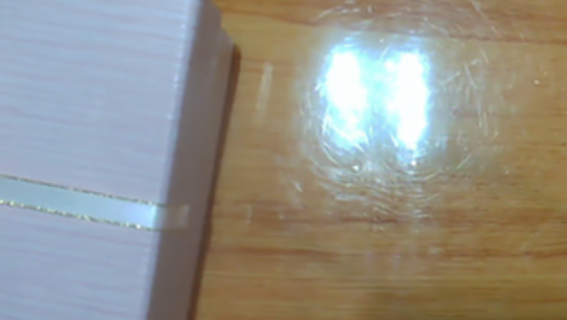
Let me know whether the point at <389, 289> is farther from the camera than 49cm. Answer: no
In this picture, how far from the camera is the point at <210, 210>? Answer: approximately 35.3cm
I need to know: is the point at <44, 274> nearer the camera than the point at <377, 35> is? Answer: yes
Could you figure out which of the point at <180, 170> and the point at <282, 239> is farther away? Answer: the point at <282, 239>
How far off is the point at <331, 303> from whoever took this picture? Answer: approximately 34.3cm
